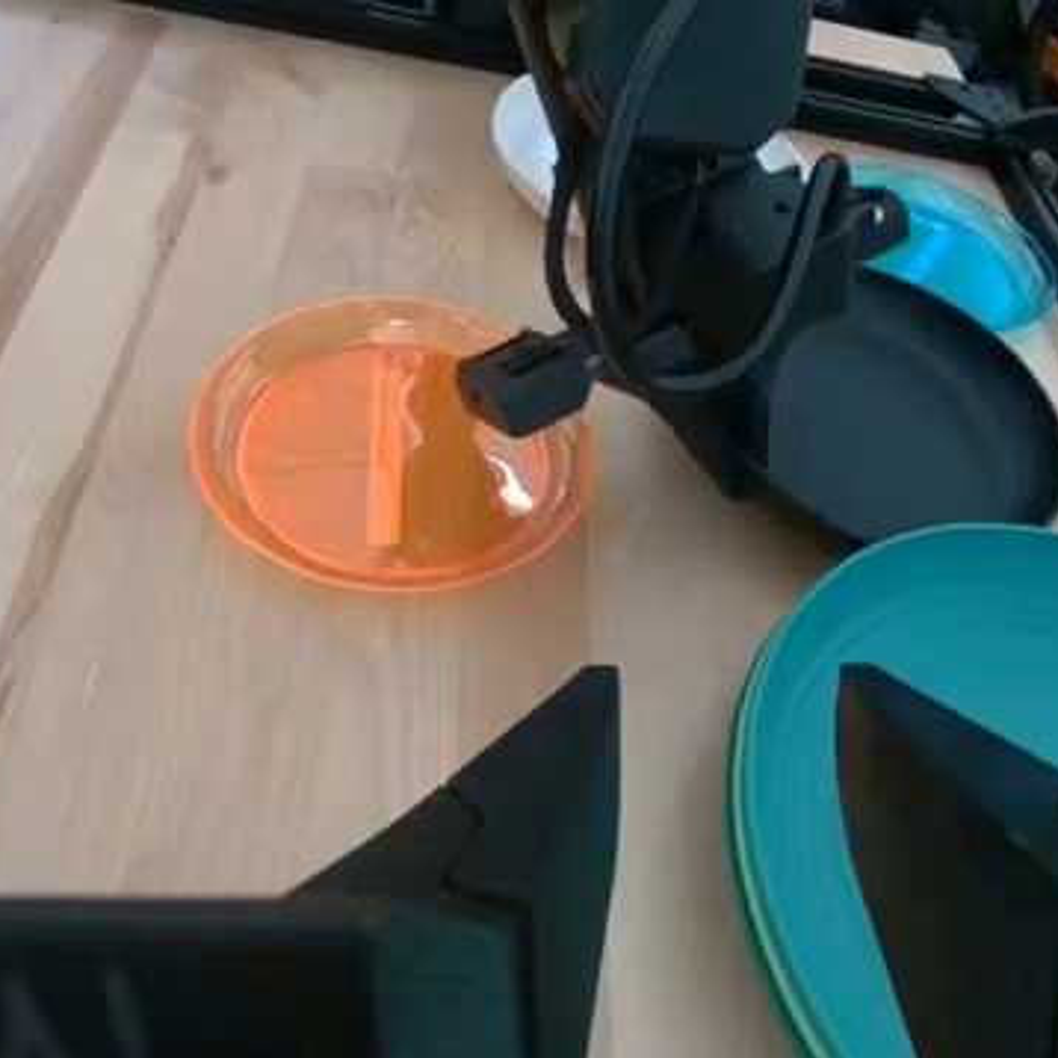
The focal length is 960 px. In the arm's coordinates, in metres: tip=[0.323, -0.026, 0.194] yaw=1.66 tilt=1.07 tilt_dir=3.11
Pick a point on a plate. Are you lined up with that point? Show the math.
Plate: at (923, 429)
Going straight down, the gripper lands: below the picture
Offset right in the picture ≈ 0.176 m
Offset up in the picture ≈ 0.282 m
Picture right, in the arm's axes = (cos(yaw), sin(yaw)) = (cos(1.66), sin(1.66)) = (-0.089, 0.996)
Picture up, in the arm's axes = (-sin(yaw), cos(yaw)) = (-0.996, -0.089)
Move = offset right * picture right + offset up * picture up = 0.176 * (-0.089, 0.996) + 0.282 * (-0.996, -0.089) = (-0.297, 0.150) m
New position = tip + move = (0.323, -0.026) + (-0.297, 0.150) = (0.026, 0.124) m
Distance to move = sqrt((-0.297)^2 + 0.150^2) = 0.333 m
Lined up (within 0.02 m)? 0.333 >= 0.02, so no
